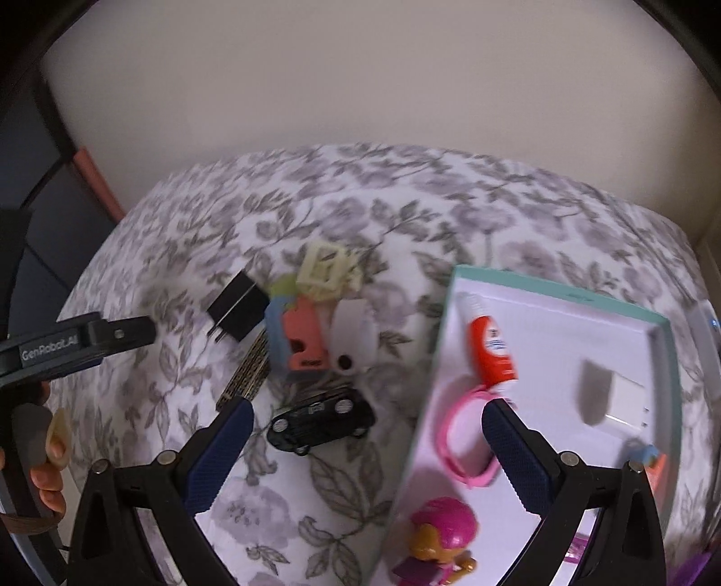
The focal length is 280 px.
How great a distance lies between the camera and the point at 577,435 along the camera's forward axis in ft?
0.470

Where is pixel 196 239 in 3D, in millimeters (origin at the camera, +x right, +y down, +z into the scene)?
(-248, -115, 342)

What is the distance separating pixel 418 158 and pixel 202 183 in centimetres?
43.7

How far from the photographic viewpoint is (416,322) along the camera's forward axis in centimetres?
21.7

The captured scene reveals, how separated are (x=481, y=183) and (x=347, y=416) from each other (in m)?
0.309

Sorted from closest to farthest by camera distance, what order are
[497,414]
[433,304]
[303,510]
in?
[497,414] → [303,510] → [433,304]

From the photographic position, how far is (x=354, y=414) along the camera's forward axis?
0.527ft

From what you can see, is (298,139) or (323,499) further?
(298,139)

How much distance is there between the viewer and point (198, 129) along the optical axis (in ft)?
1.530

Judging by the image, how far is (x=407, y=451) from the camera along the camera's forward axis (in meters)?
0.169

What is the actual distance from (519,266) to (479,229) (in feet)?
0.191

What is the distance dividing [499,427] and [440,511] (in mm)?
68

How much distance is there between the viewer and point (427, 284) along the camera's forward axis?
234mm

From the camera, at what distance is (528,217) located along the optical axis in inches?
10.08

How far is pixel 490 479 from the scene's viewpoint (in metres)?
0.130

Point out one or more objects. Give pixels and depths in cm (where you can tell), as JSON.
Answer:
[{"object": "orange tube", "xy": [491, 347], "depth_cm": 17.2}, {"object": "black toy car", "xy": [322, 422], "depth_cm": 16.3}, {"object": "white plug adapter", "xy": [627, 397]}, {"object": "black charger", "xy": [237, 311], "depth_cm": 21.5}, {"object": "gold comb-like strip", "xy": [246, 374], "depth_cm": 20.2}, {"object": "pink watch band", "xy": [460, 433]}]

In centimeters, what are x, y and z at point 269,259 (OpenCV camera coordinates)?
(-10.4, -6.2, 28.3)

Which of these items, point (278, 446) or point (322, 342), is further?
point (322, 342)
